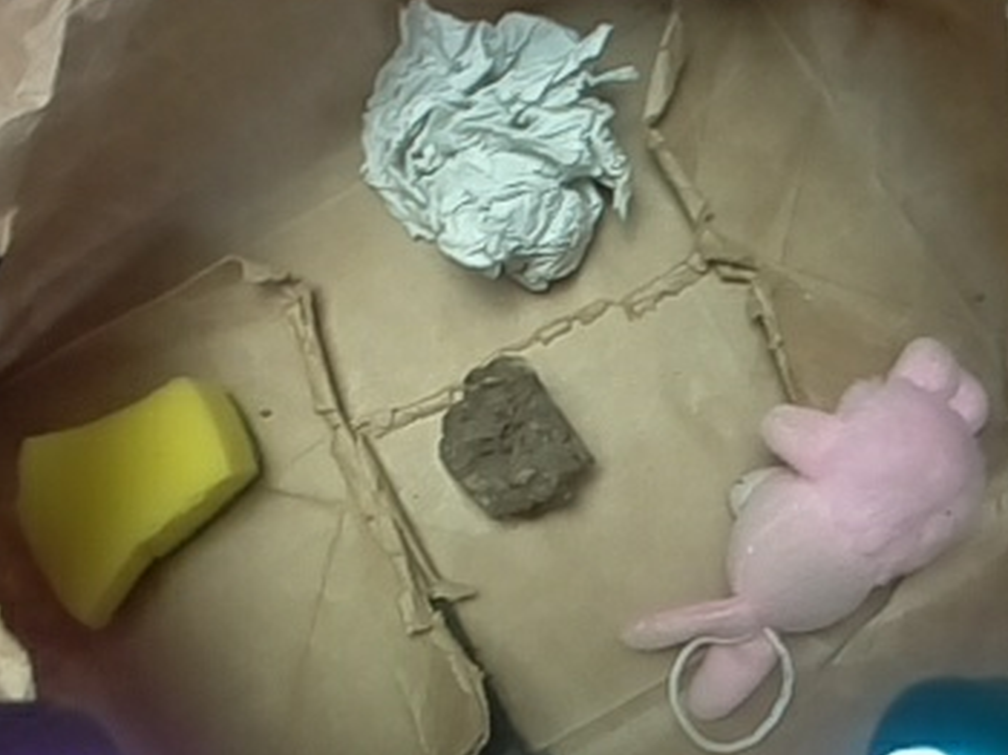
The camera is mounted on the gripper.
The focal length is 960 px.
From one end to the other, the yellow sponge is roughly 0.060 m.
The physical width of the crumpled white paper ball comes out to 0.068 m.
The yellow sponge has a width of 0.037 m.
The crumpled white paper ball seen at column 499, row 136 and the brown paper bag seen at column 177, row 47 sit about 0.076 m from each other.
